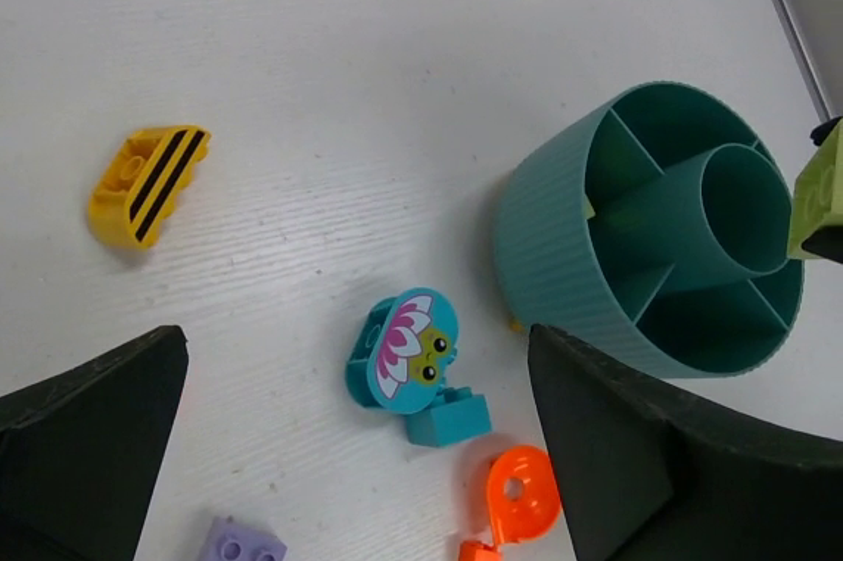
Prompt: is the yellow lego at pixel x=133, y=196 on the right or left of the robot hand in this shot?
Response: left

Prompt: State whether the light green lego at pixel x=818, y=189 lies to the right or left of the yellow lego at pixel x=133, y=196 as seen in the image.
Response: right

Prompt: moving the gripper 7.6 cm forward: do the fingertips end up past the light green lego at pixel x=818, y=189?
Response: yep

